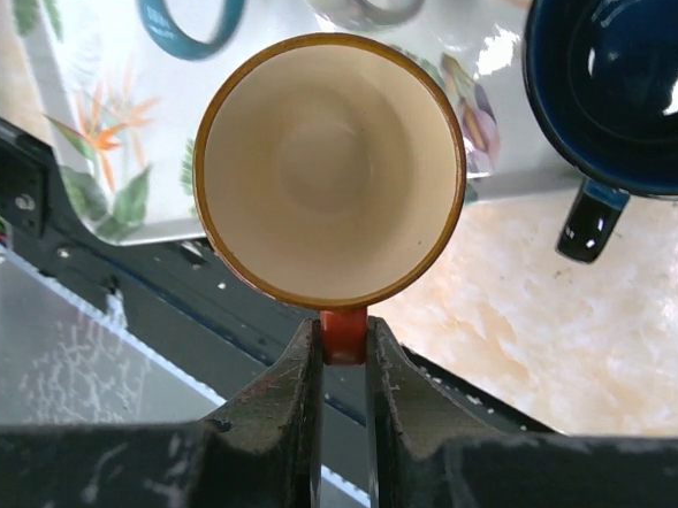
**i need the depth for the point at <337, 58>
[cm] Digits only.**
11.4

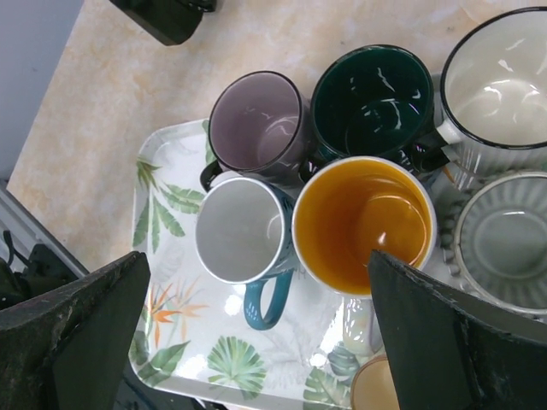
**i need the depth for the point at <472, 332>
[cm] Digits only.**
7.6

